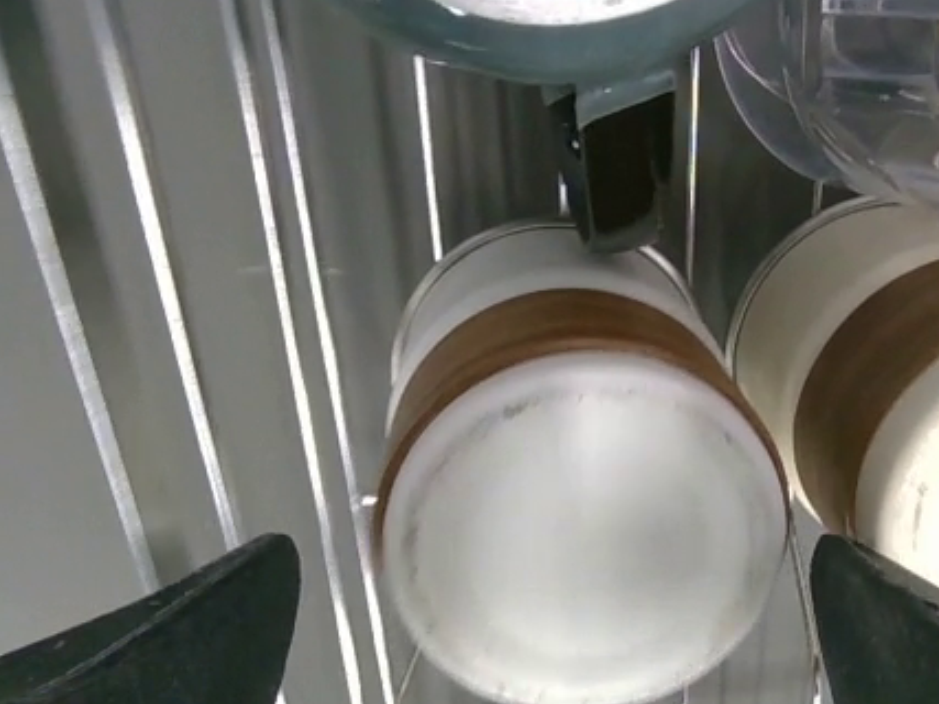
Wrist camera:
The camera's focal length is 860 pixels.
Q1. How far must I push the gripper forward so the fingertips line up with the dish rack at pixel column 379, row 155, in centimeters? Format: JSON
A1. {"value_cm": 11.0}

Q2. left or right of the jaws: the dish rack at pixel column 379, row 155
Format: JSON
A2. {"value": "left"}

